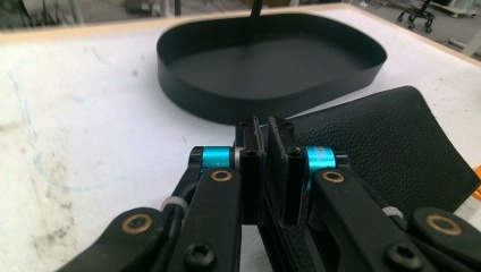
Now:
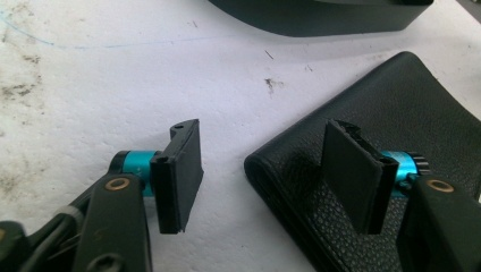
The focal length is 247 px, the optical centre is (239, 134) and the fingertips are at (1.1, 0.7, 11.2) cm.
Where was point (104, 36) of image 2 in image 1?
[117, 171]
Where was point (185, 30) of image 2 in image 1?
[177, 146]
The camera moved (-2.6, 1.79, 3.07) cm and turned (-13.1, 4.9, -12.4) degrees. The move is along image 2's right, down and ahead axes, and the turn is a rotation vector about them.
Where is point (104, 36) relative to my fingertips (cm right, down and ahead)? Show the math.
In image 1: (117, 171)
Lens distortion: small
Without the rotation = (117, 171) rotated by (13.1, -4.9, 12.4) degrees = (90, 84)
Shift in y = 84 - 36 = 48 px
Pixels from centre = 84 - 134 = -50 px
Depth = (focal length · move down - pixels from centre · move ahead) / shift = (247 · 1.79 - (-50) · 3.07) / 48 = (442.13 - (-153.5)) / 48 = 595.63 / 48 = 12.4 cm
Right of the camera = (x - centre x) · depth / focal length = (104 - 239) · 12.4 / 247 = -6.8 cm
Down from the camera = (y - centre y) · depth / focal length = (36 - 134) · 12.4 / 247 = -4.9 cm
From the fingertips = (right, down, depth) - fingertips = (-6.8, -4.9, 12.4) - (1.1, 0.7, 11.2) = (-7.9, -5.6, 1.2) cm
If I closed now, would that point be between the fingertips? no
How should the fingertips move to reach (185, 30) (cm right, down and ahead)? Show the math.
In image 1: (177, 146)
Lens distortion: small
Without the rotation = (177, 146) rotated by (13.1, -4.9, 12.4) degrees = (158, 72)
Shift in y = 72 - 30 = 42 px
Pixels from centre = 72 - 134 = -62 px
Depth = (focal length · move down - pixels from centre · move ahead) / shift = (247 · 1.79 - (-62) · 3.07) / 42 = (442.13 - (-190.34)) / 42 = 632.47 / 42 = 15.1 cm
Right of the camera = (x - centre x) · depth / focal length = (185 - 239) · 15.1 / 247 = -3.3 cm
Down from the camera = (y - centre y) · depth / focal length = (30 - 134) · 15.1 / 247 = -6.4 cm
From the fingertips = (right, down, depth) - fingertips = (-3.3, -6.4, 15.1) - (1.1, 0.7, 11.2) = (-4.4, -7.1, 3.9) cm
If I closed now, would that point be between the fingertips? no
